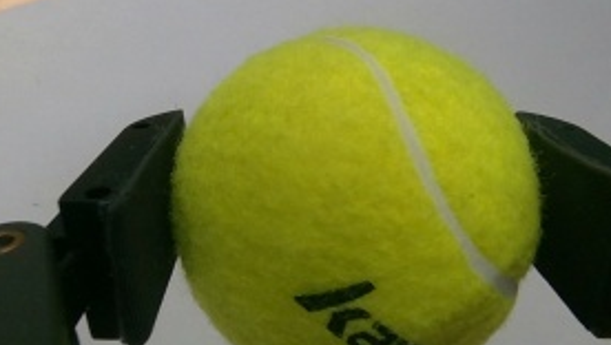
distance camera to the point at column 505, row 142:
8 cm
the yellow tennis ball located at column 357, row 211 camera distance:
7 cm
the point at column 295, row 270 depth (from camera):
8 cm
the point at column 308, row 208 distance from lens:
7 cm
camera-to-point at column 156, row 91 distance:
27 cm
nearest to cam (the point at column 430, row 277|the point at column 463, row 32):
the point at column 430, row 277
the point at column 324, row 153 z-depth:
7 cm
